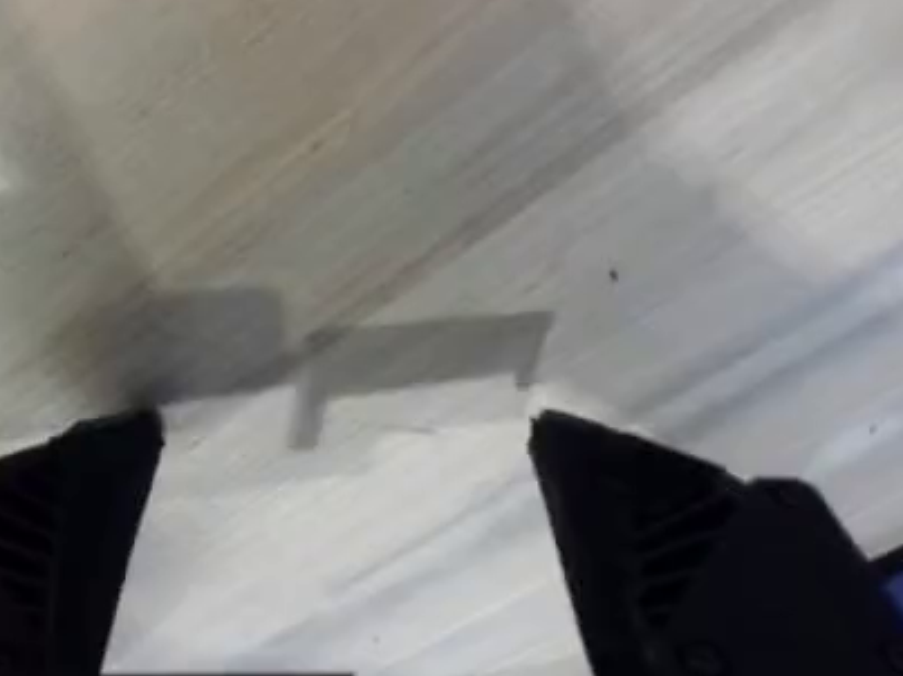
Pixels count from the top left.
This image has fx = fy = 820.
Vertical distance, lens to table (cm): 15
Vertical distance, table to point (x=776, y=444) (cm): 0
